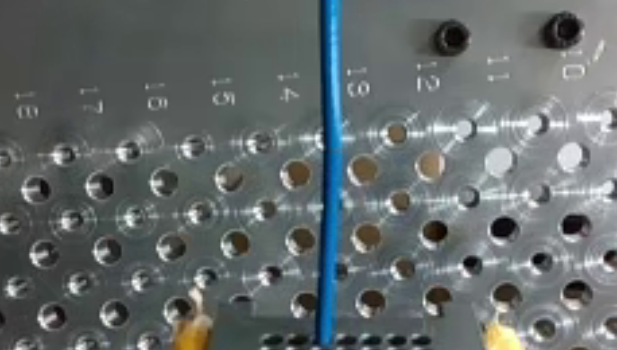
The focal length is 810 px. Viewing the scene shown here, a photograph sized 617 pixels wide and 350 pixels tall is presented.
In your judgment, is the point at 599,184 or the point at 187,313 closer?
the point at 599,184

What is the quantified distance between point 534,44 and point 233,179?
0.095 metres

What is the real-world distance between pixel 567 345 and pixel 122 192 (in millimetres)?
140

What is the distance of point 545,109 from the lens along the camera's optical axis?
0.229 m

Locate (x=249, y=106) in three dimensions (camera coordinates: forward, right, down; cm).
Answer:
(24.0, -1.7, -2.0)

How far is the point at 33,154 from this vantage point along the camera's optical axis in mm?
250

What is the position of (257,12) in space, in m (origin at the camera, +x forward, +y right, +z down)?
(0.238, -0.015, -0.047)

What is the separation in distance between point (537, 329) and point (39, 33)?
0.172 m

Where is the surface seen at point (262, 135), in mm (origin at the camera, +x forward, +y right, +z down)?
(241, -13, -11)

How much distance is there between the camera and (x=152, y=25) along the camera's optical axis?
0.794 ft

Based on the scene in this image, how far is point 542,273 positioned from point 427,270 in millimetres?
34

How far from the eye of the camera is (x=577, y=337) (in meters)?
0.233

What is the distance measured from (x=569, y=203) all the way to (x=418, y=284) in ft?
0.161

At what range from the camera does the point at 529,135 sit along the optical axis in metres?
0.230

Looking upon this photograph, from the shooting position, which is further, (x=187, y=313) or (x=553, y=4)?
(x=187, y=313)

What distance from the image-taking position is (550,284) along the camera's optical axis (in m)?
0.233

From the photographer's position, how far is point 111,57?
245 millimetres

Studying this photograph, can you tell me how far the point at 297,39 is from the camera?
23.7 cm

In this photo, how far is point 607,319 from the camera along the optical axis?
0.760ft
